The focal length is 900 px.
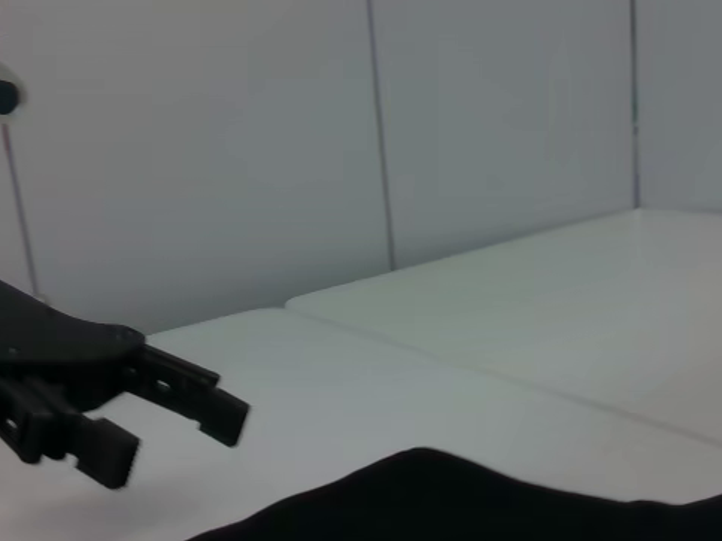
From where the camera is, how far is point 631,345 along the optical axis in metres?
0.695

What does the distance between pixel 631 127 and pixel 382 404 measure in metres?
0.782

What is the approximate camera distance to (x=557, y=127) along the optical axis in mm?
1184

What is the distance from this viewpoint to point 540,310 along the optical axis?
0.820 m

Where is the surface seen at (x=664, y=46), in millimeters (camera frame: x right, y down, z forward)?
(397, -293, 1187)

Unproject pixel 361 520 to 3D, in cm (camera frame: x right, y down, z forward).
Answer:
(0.0, 12.3, 44.8)

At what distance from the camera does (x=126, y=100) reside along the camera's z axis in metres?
0.878

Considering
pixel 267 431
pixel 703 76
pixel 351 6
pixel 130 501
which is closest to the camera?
pixel 130 501

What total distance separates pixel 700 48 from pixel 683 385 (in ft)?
2.260

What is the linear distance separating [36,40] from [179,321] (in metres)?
0.310

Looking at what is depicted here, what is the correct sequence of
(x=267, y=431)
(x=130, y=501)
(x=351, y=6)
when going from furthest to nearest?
(x=351, y=6) → (x=267, y=431) → (x=130, y=501)

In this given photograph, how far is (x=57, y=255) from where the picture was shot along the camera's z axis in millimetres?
871

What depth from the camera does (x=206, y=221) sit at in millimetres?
945

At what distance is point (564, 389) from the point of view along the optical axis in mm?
614

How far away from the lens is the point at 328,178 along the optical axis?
101.6 centimetres

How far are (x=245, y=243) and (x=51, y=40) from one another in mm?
282

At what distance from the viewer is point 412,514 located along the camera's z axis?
1.482 feet

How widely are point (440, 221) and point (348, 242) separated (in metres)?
0.135

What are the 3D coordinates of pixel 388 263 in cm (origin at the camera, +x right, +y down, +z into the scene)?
(3.3, -0.9, 107.8)

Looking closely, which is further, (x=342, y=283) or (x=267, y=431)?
(x=342, y=283)

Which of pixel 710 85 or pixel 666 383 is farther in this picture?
pixel 710 85

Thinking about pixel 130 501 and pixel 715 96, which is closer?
pixel 130 501

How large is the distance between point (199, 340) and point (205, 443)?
260 mm
